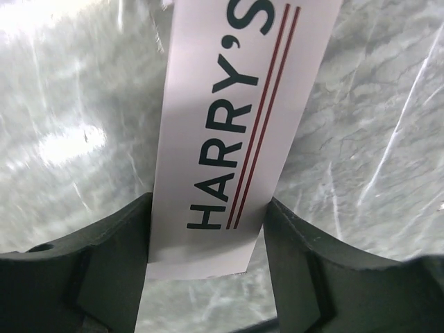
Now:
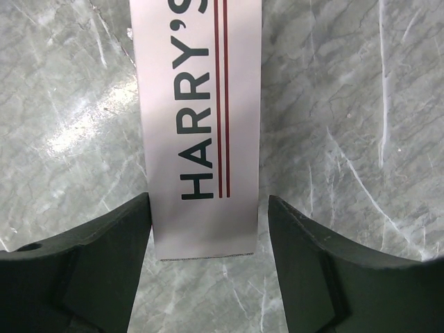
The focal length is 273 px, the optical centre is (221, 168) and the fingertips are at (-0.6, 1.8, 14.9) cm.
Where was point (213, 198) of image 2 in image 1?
[220, 229]
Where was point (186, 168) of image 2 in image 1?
[200, 199]
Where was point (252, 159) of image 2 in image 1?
[268, 195]
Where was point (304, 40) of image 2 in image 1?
[346, 75]
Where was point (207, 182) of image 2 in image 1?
[218, 214]
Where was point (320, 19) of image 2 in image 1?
[369, 59]
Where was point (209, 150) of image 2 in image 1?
[228, 185]
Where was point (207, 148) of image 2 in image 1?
[227, 182]
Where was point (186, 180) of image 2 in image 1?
[197, 210]
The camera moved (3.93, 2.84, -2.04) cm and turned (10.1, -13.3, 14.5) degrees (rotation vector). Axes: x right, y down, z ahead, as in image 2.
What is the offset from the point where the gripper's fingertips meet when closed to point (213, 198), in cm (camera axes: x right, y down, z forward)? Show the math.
In image 1: (220, 229)
Lens distortion: small
Corrected for the turn = (220, 229) rotated by (-10.1, 13.3, -14.5) degrees = (309, 275)
Shift in x = 309 - 213 = 96 px
Pixels from centre = 309 - 221 = 88 px
Depth = (focal length * move right - pixels from centre * move ahead) / shift = (273 * 3.93 - 88 * (-2.04)) / 96 = (1072.89 - (-179.52)) / 96 = 1252.41 / 96 = 13.0 cm
Right of the camera = (x - centre x) * depth / focal length = (213 - 221) * 13.0 / 273 = -0.4 cm
Down from the camera = (y - centre y) * depth / focal length = (198 - 168) * 13.0 / 273 = 1.4 cm
From the fingertips = (right, down, depth) - fingertips = (-0.4, 1.4, 13.0) - (-0.6, 1.8, 14.9) = (0.2, -0.4, -1.9) cm
Is that point where the fingertips would close? maybe
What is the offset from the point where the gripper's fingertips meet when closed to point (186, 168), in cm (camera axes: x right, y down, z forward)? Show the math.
In image 1: (200, 199)
Lens distortion: small
Corrected for the turn = (200, 199) rotated by (-10.1, 13.3, -14.5) degrees = (279, 246)
Shift in x = 279 - 186 = 93 px
Pixels from centre = 279 - 221 = 58 px
Depth = (focal length * move right - pixels from centre * move ahead) / shift = (273 * 3.93 - 58 * (-2.04)) / 93 = (1072.89 - (-118.32)) / 93 = 1191.21 / 93 = 12.8 cm
Right of the camera = (x - centre x) * depth / focal length = (186 - 221) * 12.8 / 273 = -1.6 cm
Down from the camera = (y - centre y) * depth / focal length = (168 - 168) * 12.8 / 273 = 0.0 cm
From the fingertips = (right, down, depth) - fingertips = (-1.6, 0.0, 12.8) - (-0.6, 1.8, 14.9) = (-1.0, -1.8, -2.1) cm
Is that point where the fingertips would close? no
